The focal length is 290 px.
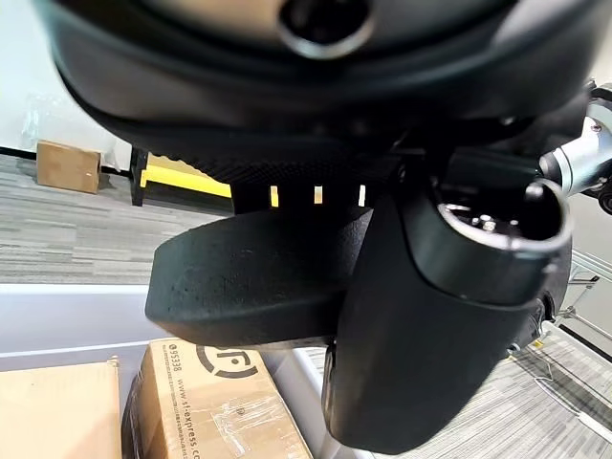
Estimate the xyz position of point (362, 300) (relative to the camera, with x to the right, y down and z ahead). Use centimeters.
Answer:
(1.1, 1.5, 7.1)

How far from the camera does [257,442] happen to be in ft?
0.980

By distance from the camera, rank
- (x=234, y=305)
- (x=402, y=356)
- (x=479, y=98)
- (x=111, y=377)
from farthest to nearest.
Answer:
1. (x=111, y=377)
2. (x=234, y=305)
3. (x=402, y=356)
4. (x=479, y=98)

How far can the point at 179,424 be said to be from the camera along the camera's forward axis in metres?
0.291

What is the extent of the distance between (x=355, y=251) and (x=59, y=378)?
404mm

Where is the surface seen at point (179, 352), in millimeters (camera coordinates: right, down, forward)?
(-177, 141, 369)

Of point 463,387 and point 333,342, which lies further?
point 333,342

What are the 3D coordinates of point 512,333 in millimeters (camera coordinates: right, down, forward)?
(41, 20, 62)

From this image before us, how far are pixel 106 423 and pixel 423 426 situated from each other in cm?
35.9

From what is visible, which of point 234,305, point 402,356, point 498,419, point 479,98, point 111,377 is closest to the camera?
point 479,98

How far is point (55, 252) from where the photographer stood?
1.077 metres

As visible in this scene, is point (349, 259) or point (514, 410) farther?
point (514, 410)

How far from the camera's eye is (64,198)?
1.445 metres

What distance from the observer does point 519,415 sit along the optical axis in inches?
44.78

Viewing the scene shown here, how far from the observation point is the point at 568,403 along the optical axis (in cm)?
133.0

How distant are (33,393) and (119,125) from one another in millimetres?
392

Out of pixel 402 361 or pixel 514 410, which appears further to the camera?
pixel 514 410

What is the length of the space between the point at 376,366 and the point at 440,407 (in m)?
0.020

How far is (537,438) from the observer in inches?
41.37

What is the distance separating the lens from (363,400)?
7.7cm

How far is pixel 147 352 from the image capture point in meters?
0.362

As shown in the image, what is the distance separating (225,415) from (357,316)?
1.034 ft
